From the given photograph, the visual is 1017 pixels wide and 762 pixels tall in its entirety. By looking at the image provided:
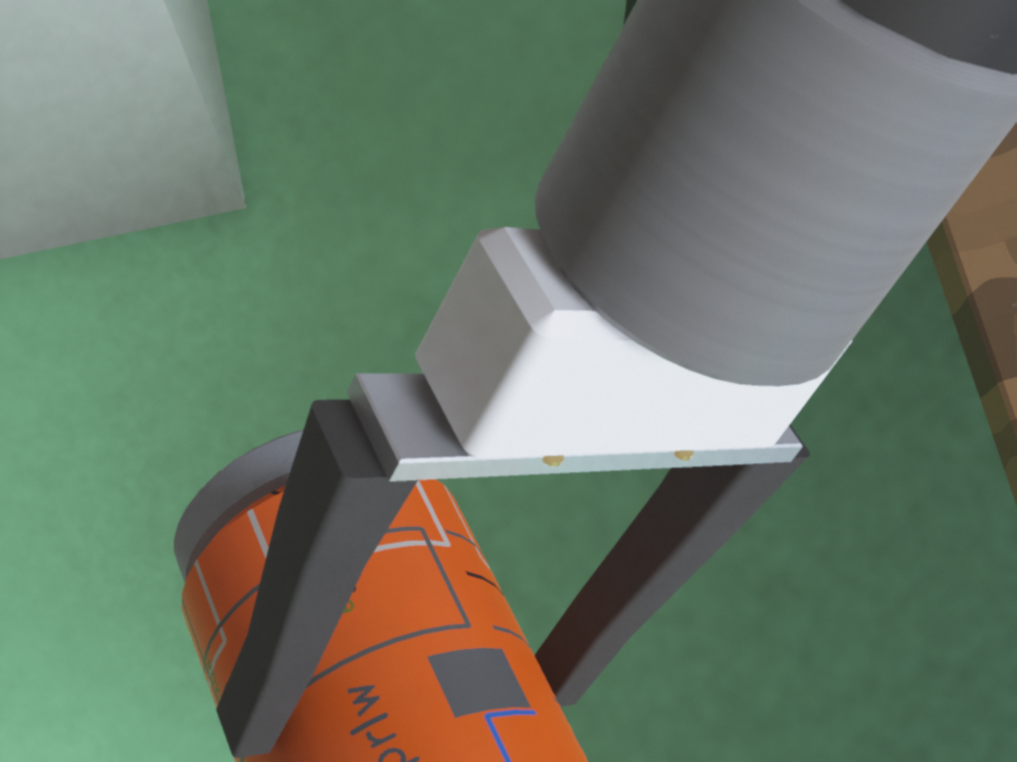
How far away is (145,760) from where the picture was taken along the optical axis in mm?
1445

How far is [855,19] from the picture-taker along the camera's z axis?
229mm

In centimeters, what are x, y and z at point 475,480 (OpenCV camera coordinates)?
(-3.3, 9.9, 152.9)

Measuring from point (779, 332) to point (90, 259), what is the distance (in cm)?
143.4

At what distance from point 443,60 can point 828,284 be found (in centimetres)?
146.7

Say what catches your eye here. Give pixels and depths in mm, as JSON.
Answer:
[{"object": "jar", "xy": [393, 642], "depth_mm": 355}]

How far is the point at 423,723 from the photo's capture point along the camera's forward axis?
0.342m

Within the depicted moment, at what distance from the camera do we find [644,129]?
0.254m

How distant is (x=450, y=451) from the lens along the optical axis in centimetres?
28.8

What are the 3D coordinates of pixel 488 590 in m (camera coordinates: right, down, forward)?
(-0.005, 0.052, 0.382)

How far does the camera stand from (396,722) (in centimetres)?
34.2

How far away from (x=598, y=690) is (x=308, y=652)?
1.170 metres

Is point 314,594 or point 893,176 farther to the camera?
point 314,594

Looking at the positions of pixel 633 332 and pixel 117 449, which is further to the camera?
pixel 117 449

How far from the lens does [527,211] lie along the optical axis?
1.621 m

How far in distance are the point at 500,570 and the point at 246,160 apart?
1.711ft

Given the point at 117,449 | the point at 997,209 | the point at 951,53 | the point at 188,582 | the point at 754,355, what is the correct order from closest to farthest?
the point at 951,53 → the point at 754,355 → the point at 188,582 → the point at 997,209 → the point at 117,449

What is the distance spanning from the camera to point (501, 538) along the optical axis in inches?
59.47
